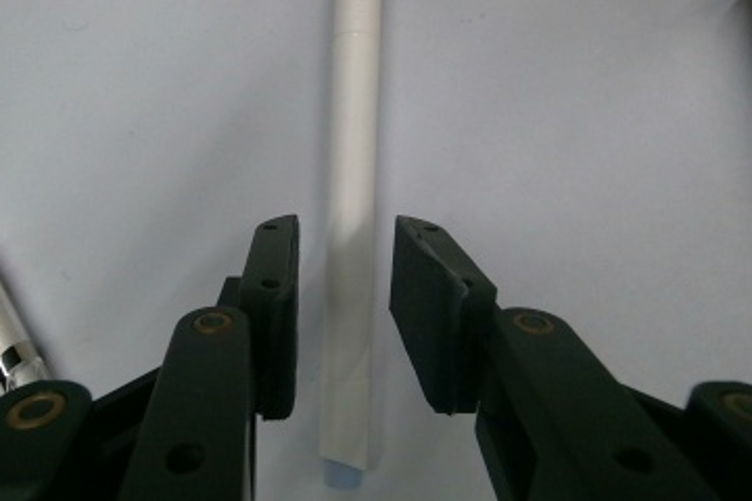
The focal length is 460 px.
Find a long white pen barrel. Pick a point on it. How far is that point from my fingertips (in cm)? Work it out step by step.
Where the fingertips would meet: pixel (355, 258), depth ~ 11.2 cm
Long white pen barrel: pixel (343, 364), depth ~ 12.2 cm
Forward = object depth - fingertip depth = 12.2 - 11.2 = 1.0 cm
Right of the fingertips ~ -0.2 cm
Down from the fingertips ~ 2.9 cm
Distance = sqrt(forward**2 + right**2 + down**2) = sqrt(1.0**2 + (-0.2)**2 + 2.9**2) = 3.1 cm
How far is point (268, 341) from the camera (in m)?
0.078
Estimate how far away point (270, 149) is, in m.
0.132
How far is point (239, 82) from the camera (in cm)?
13.4
